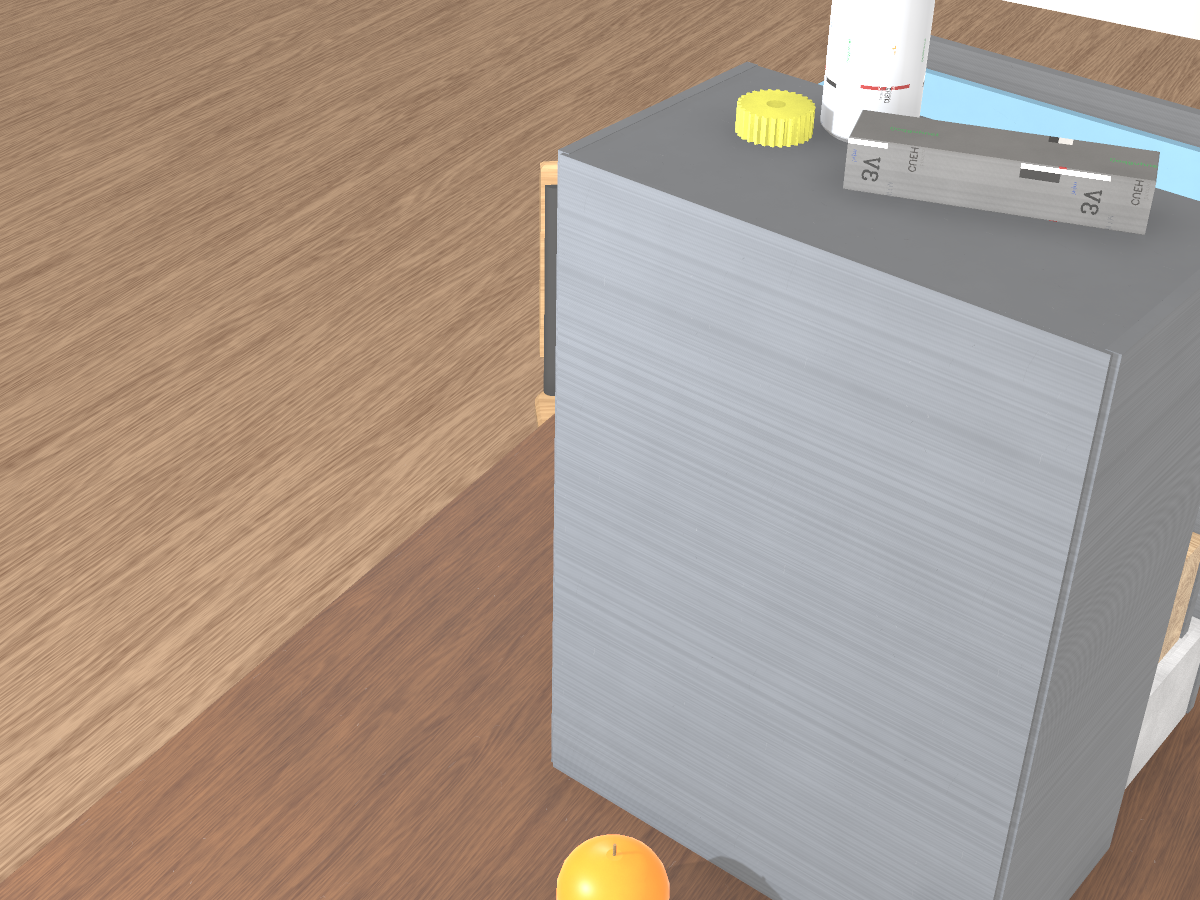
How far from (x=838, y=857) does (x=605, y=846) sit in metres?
0.17

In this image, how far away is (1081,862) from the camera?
1319 millimetres

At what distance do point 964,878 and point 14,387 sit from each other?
286.5 cm

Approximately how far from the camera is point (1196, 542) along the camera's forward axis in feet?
4.30

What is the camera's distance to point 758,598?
119.5 centimetres

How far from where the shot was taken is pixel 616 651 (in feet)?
4.33

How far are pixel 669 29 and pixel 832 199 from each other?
4527 mm

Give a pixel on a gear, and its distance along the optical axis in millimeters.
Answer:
[775,118], 1145 millimeters

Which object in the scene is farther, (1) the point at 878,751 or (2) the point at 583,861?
(2) the point at 583,861

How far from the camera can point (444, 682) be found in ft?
5.00

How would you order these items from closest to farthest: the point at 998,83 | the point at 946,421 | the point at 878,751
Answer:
1. the point at 946,421
2. the point at 878,751
3. the point at 998,83

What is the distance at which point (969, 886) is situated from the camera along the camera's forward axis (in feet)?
3.87

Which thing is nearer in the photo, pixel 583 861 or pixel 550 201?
pixel 583 861

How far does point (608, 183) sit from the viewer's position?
3.676ft

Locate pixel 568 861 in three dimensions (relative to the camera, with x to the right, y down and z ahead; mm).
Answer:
(-23, 301, 1270)

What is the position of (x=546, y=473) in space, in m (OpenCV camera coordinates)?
(-0.055, 0.024, 1.798)

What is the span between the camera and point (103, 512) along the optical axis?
3248 mm

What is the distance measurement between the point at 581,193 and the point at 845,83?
0.616ft
